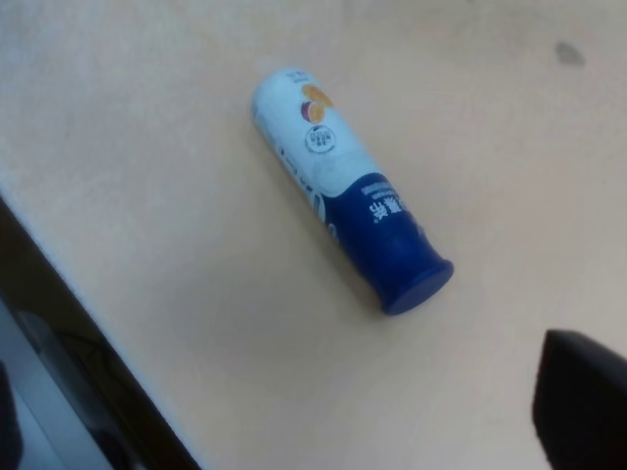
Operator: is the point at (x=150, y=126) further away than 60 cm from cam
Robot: No
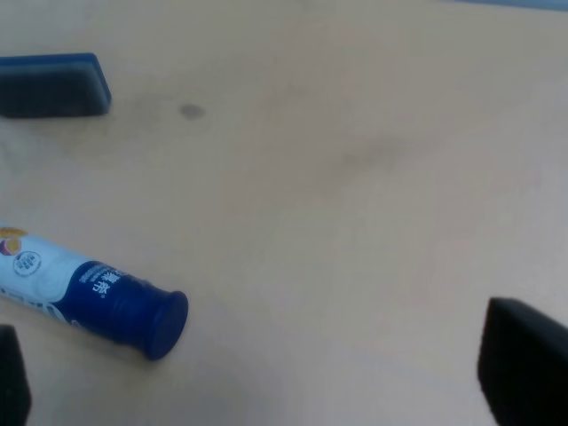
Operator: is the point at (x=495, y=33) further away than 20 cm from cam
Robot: Yes
